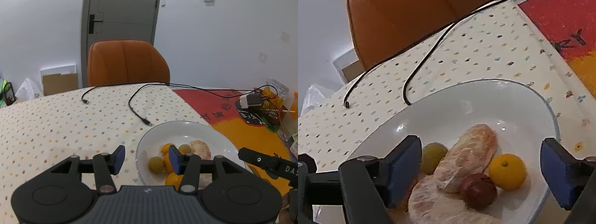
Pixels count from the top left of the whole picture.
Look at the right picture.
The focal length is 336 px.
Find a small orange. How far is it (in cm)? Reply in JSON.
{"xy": [505, 171], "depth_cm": 21.0}
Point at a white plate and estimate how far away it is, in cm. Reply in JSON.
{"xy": [533, 109], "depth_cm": 23.7}
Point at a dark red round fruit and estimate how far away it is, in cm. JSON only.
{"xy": [477, 190], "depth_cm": 20.9}
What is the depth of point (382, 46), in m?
0.642
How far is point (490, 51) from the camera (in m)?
0.430
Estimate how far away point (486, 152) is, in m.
0.240
